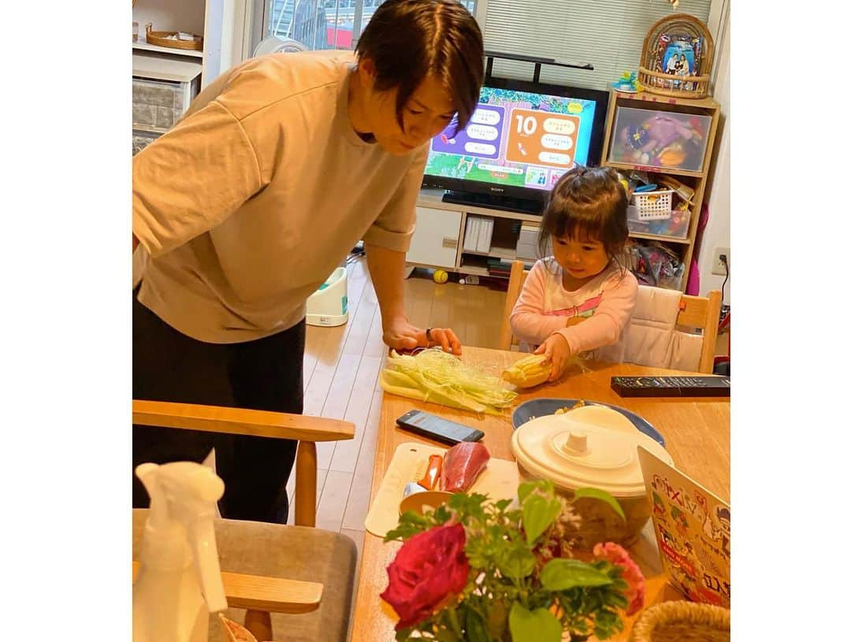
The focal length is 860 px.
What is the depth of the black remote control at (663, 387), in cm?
172.9
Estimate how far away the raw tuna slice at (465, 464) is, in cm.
126.1
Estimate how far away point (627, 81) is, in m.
4.227
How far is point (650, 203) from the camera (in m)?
4.203
